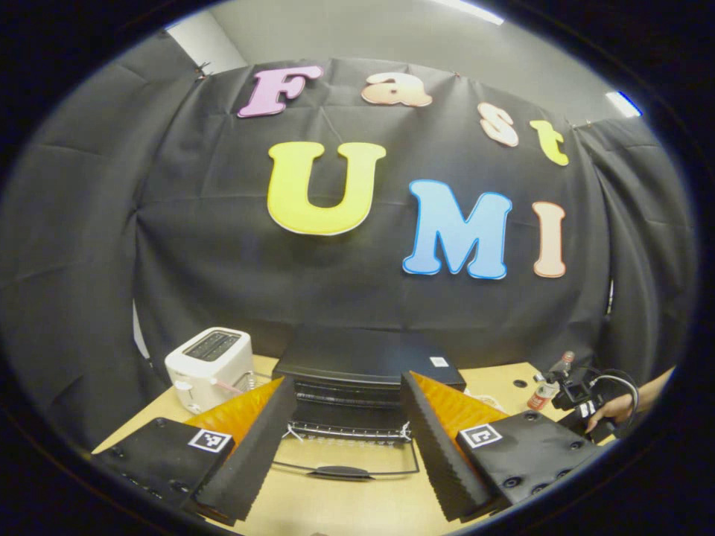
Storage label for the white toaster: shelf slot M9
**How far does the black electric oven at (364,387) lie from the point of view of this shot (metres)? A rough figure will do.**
0.35 meters.

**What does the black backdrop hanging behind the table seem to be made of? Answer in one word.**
Fabric

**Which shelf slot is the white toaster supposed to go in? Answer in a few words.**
Shelf slot M9

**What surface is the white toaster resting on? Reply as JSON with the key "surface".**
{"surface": "light wooden table"}

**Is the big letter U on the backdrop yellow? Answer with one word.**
Yes

